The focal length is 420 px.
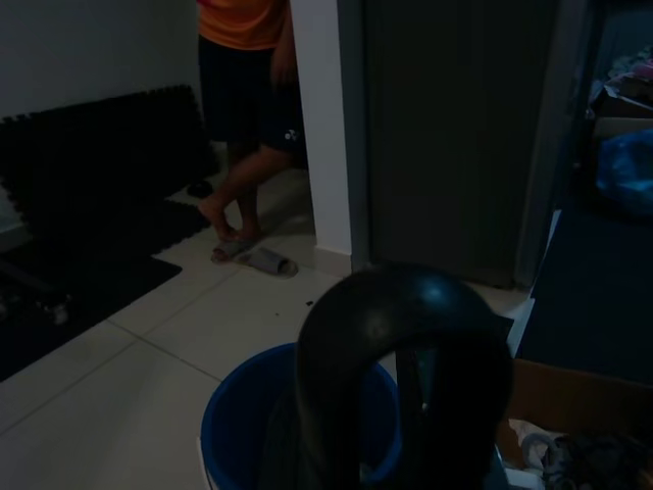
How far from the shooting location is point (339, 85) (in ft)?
3.52

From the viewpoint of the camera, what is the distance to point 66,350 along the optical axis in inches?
47.14

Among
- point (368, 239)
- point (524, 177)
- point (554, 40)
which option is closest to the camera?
point (554, 40)

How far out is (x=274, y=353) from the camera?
2.341 ft

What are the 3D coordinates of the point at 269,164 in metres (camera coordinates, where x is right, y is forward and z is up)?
(-0.189, 1.336, 0.257)

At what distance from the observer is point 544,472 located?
70.7 centimetres

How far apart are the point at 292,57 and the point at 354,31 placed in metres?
0.18

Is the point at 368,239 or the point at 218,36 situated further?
the point at 368,239

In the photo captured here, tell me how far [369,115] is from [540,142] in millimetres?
461

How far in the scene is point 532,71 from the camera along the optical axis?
93.6cm

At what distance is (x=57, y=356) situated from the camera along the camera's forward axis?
3.869 ft

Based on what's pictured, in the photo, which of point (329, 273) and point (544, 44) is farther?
point (329, 273)

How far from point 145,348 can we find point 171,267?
1.478 ft

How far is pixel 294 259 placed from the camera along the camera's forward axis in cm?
152.4

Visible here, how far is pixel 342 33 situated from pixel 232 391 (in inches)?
34.11

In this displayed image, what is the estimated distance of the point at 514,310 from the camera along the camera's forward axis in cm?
113.9

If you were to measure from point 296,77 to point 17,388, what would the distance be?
1.12m

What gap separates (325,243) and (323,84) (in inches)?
20.06

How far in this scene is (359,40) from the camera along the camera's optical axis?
108.5 cm

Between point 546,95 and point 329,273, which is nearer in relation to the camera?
point 546,95

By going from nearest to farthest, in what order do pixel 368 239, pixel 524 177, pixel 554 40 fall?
pixel 554 40, pixel 524 177, pixel 368 239

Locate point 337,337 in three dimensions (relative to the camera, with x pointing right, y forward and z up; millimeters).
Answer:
(3, 141, -32)

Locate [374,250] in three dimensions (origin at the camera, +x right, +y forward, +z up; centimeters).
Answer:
(16.3, 142.0, -2.4)
